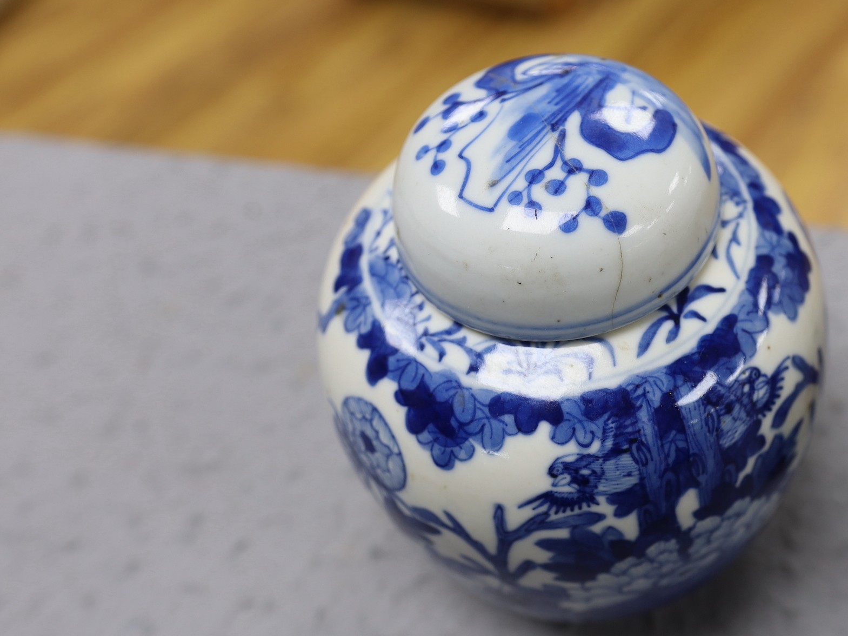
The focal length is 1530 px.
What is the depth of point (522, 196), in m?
0.414
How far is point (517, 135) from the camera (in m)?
0.421
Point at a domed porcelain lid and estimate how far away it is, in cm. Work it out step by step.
Position in the image: (556, 197)
Endpoints: (395, 223), (717, 174)
Span in pixels = √((717 − 395)² + (223 − 174)²) = 326 px
Actual span ≈ 9.0 cm
Depth = focal length × actual span / span in pixels = 1530 × 9.0 / 326 = 42.2 cm
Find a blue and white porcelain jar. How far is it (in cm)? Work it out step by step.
Position in the image: (571, 339)
Endpoints: (534, 59), (613, 615)
Span in pixels = √((613 − 534)² + (615 − 59)²) = 562 px
Actual span ≈ 15.7 cm
Depth = focal length × actual span / span in pixels = 1530 × 15.7 / 562 = 42.7 cm
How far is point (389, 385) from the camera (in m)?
0.434
